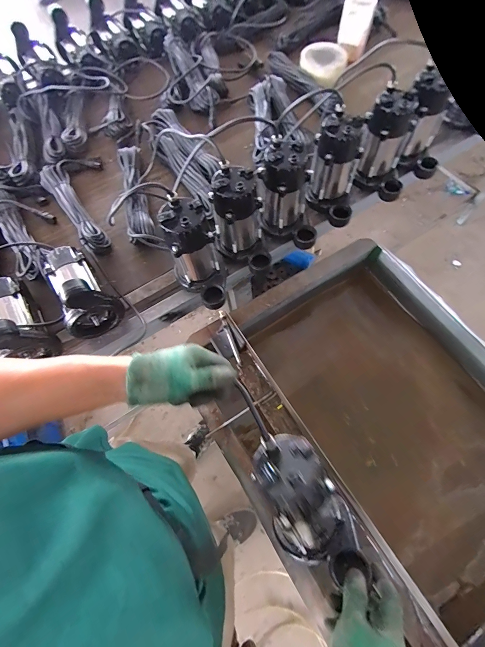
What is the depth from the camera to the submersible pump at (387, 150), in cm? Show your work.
Edge pixels: (394, 84), (372, 192)
Actual span across the line of sight ≈ 26.9 cm
Apparent span = √((394 − 372)² + (192 − 84)²) = 110 px
Focal length ≈ 300 px
Distance = focal length × actual span ÷ apparent span = 300 × 26.9 ÷ 110 = 73.4 cm
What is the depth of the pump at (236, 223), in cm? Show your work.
Edge pixels: (230, 165), (251, 269)
Actual span across the line of sight ≈ 23.4 cm
Apparent span = √((251 − 230)² + (269 − 165)²) = 106 px
Distance = focal length × actual span ÷ apparent span = 300 × 23.4 ÷ 106 = 66.2 cm
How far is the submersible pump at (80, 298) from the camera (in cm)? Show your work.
Edge pixels: (46, 255), (107, 332)
Actual span across the line of sight ≈ 21.4 cm
Apparent span = √((107 − 46)² + (332 − 255)²) = 98 px
Distance = focal length × actual span ÷ apparent span = 300 × 21.4 ÷ 98 = 65.5 cm
